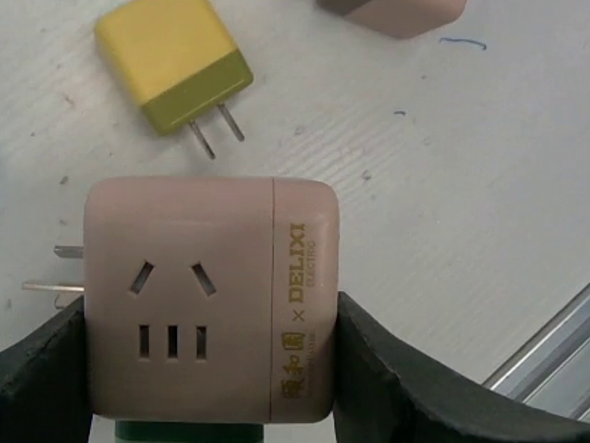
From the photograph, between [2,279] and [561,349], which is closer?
[2,279]

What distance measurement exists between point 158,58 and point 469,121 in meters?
0.144

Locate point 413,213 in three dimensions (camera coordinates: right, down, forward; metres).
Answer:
(0.052, -0.004, 0.246)

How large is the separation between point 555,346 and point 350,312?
0.192 meters

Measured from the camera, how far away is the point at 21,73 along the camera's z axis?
0.189 m

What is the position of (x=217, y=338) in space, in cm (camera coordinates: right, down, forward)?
(-1.7, 2.5, 11.8)

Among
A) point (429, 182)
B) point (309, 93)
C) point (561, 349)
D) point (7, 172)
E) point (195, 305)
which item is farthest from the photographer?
point (561, 349)

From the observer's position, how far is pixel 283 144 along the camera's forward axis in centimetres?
22.3

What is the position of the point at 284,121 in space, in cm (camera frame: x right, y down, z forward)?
(-0.5, -4.1, 22.3)

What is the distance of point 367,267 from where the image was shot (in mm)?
241

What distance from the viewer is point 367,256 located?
0.241m

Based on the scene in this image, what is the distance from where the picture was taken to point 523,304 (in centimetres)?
27.0

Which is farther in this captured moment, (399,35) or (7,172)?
(399,35)

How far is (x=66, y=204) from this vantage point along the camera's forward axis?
19.8 cm

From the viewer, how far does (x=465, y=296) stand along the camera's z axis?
259mm

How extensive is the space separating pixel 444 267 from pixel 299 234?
0.152 m

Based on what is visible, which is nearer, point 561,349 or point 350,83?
point 350,83

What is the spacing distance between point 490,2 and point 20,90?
20.3 cm

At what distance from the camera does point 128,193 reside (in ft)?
0.384

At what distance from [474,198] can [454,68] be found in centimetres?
5.9

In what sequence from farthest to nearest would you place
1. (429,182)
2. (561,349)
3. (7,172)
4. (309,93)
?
1. (561,349)
2. (429,182)
3. (309,93)
4. (7,172)

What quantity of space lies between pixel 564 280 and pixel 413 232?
8.7 centimetres

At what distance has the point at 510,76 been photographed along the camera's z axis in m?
0.256
